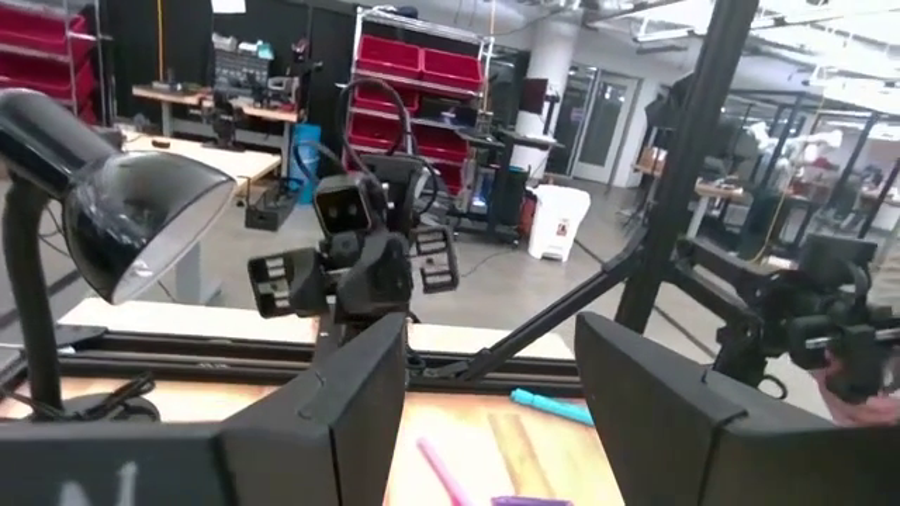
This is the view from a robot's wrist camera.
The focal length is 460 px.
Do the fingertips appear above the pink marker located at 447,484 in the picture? yes
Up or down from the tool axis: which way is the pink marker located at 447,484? down
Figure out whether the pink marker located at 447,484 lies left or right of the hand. left
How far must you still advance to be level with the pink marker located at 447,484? approximately 265 millimetres
